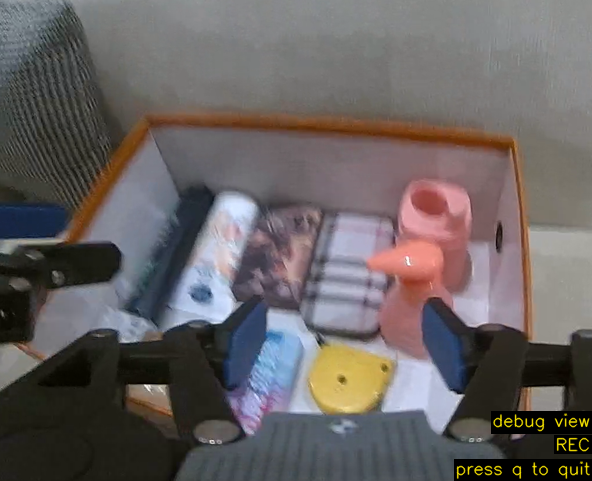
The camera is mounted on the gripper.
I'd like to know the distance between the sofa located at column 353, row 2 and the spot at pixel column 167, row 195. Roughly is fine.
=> About 24 cm
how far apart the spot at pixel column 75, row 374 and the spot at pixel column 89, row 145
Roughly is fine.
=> About 37 cm
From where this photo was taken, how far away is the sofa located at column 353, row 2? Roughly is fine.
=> About 31 cm
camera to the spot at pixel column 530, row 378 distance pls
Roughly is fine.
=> About 8 cm
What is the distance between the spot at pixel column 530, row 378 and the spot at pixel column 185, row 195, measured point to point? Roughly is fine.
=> About 37 cm
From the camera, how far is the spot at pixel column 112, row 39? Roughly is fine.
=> About 38 cm
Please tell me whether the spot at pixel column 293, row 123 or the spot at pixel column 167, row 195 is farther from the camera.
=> The spot at pixel column 167, row 195
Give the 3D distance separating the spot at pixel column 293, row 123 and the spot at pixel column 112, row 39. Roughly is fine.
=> About 23 cm
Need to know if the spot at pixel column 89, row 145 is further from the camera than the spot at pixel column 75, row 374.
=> Yes
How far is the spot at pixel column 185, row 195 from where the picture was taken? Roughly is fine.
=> About 41 cm
